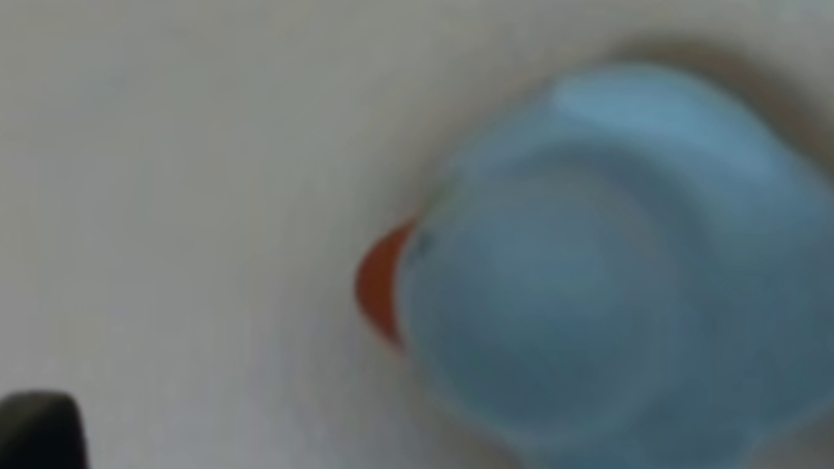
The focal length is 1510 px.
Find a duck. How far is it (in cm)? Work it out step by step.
Position in the image: (636, 276)
Edges: (464, 141), (794, 428)
Apparent size = √((794 - 464)² + (428 - 141)²) = 437 px
True size ≈ 5.4 cm
Depth = focal length × true size / apparent size = 1510 × 5.4 / 437 = 18.7 cm
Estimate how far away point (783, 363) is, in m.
0.18
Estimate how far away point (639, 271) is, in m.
0.17
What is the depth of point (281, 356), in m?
0.20
